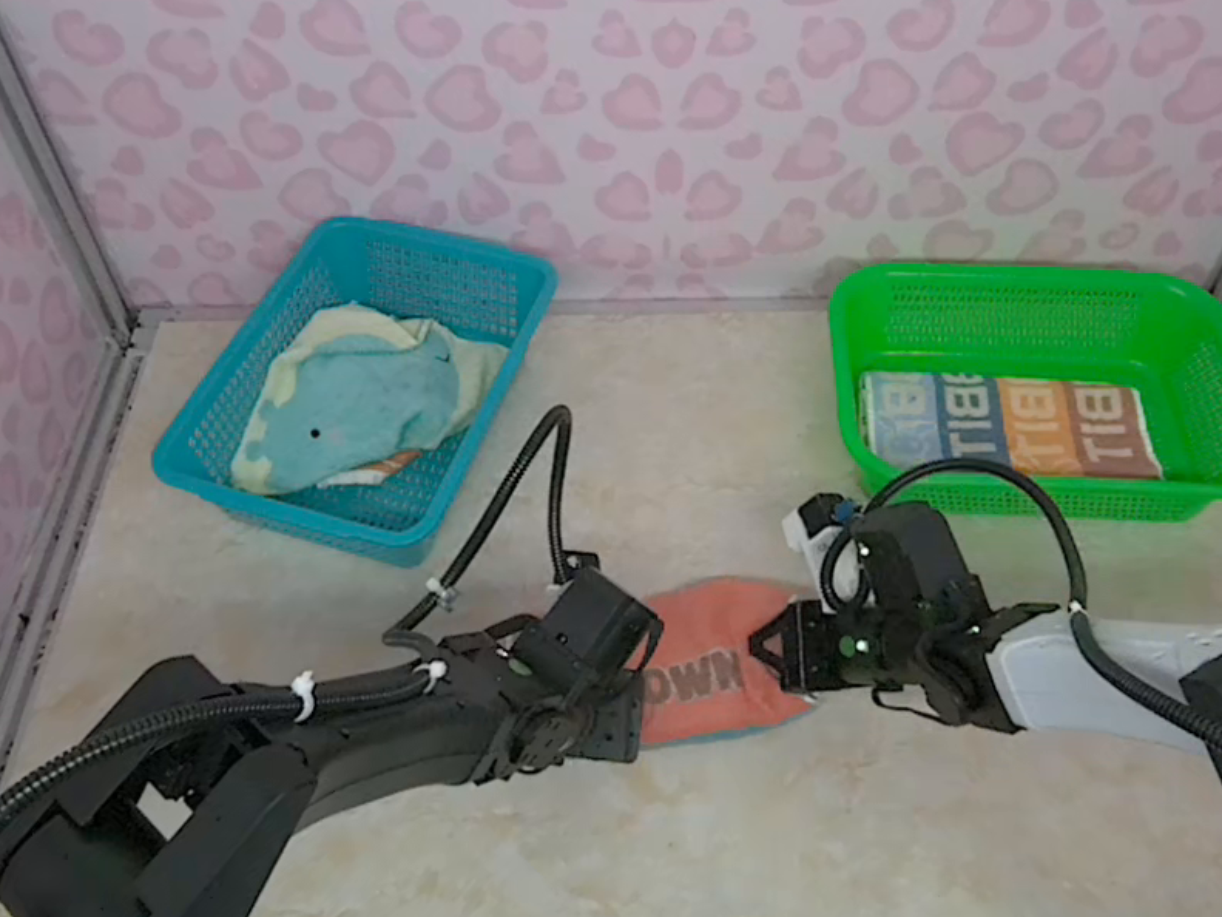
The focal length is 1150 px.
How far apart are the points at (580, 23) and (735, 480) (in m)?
0.439
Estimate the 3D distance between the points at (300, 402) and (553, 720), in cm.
52.9
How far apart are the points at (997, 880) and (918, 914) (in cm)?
6.7
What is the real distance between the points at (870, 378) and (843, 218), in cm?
17.5
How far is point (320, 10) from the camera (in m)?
1.005
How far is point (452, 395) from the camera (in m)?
1.107
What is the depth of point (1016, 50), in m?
1.039
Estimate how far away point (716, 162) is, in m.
1.129
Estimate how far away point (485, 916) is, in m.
0.843
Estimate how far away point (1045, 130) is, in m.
1.106
